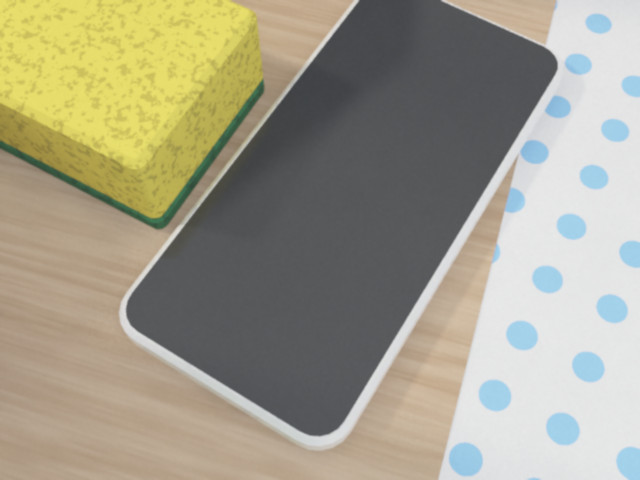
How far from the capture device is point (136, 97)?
0.743 ft

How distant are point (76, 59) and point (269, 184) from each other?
0.06 m

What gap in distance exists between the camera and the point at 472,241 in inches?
9.74

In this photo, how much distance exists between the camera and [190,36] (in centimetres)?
23.6

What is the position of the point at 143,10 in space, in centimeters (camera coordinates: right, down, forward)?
(-5.0, -6.5, 24.0)

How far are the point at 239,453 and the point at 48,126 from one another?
100 millimetres

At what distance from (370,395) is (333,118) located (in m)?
0.09

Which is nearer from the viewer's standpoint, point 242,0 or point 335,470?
point 335,470

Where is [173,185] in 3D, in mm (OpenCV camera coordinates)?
(-42, -16, 241)

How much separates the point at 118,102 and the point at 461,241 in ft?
0.34

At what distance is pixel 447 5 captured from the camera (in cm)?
27.7

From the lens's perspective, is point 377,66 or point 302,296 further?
point 377,66

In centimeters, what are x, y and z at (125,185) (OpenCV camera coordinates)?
(-5.3, -1.5, 23.1)

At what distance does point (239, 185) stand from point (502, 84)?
88 mm

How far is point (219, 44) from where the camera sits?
0.769 feet

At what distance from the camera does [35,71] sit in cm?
23.1

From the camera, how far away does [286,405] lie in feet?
0.71

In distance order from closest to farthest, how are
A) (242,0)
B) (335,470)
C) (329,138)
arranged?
(335,470) < (329,138) < (242,0)

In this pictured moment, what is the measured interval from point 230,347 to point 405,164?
0.07 metres

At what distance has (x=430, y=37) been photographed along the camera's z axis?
0.891 feet

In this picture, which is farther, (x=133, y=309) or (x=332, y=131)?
(x=332, y=131)

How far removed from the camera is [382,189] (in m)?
0.25

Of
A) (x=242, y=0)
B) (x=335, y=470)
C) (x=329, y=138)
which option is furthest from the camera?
(x=242, y=0)
